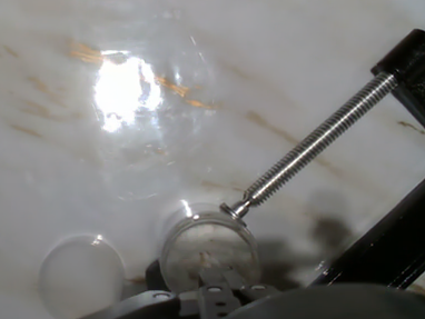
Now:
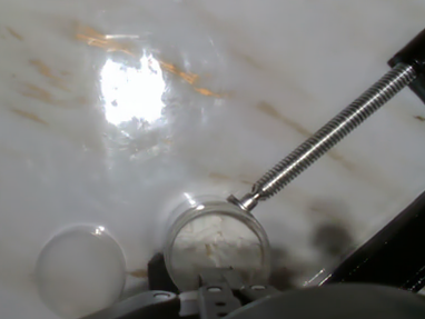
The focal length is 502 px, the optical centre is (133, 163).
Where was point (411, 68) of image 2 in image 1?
[392, 76]
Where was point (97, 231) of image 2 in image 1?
[95, 241]
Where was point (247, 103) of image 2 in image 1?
[237, 114]
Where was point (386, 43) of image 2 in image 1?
[369, 52]
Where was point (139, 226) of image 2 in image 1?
[136, 234]
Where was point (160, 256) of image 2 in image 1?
[157, 263]
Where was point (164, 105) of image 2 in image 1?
[157, 117]
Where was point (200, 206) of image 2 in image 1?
[195, 216]
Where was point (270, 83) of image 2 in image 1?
[259, 94]
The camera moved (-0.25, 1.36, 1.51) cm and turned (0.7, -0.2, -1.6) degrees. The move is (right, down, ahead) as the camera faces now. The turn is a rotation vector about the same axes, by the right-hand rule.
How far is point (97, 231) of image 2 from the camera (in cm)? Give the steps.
In image 1: (95, 241)
Lens distortion: small
With the camera's turn undone = (95, 241) rotated by (-0.7, 0.2, 1.6) degrees = (94, 246)
Shift in y = 246 - 231 = 15 px
Pixels from centre = 246 - 163 = 83 px
Depth = (focal length * move down - pixels from centre * move ahead) / shift = (502 * 1.36 - 83 * 1.51) / 15 = (682.72 - 125.33) / 15 = 557.39 / 15 = 37.2 cm
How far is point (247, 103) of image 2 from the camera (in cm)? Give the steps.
In image 1: (237, 114)
Lens distortion: small
With the camera's turn undone = (237, 114) rotated by (-0.7, 0.2, 1.6) degrees = (240, 123)
Shift in y = 123 - 103 = 20 px
Pixels from centre = 123 - 163 = -40 px
Depth = (focal length * move down - pixels from centre * move ahead) / shift = (502 * 1.36 - (-40) * 1.51) / 20 = (682.72 - (-60.4)) / 20 = 743.12 / 20 = 37.2 cm
